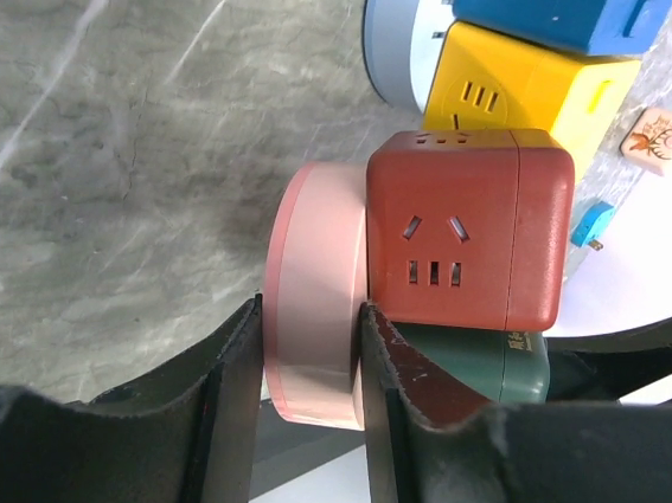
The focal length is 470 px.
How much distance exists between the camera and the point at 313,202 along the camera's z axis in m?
0.145

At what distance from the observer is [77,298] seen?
18.1 cm

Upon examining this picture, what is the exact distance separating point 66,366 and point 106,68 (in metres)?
0.126

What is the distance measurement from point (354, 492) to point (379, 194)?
55.8cm

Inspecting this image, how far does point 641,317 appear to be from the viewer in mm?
712

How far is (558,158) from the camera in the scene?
0.415ft

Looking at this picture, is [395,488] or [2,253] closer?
[395,488]

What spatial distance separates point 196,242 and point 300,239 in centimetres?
8.2

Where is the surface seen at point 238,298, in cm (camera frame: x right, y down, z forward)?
(-5.1, 2.5, 24.4)

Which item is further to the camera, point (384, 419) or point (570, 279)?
point (570, 279)

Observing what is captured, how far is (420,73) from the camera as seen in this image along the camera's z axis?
196mm

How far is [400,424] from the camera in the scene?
6.2cm

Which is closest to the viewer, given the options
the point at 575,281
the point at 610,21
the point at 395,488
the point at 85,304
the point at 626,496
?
the point at 626,496

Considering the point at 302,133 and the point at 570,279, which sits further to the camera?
the point at 570,279

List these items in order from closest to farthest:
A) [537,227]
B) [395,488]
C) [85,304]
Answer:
[395,488], [537,227], [85,304]

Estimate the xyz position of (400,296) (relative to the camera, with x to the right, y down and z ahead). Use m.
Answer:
(0.020, 0.014, 0.143)

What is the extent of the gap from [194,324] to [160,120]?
0.109 meters

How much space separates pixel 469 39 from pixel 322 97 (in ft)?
0.215

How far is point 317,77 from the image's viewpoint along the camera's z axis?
0.199 metres

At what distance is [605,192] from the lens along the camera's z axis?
601 mm

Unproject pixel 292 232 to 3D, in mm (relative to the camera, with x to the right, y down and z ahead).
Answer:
(-13, -6, 141)

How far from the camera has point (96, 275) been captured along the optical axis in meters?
0.181

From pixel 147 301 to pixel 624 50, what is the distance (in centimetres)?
21.6
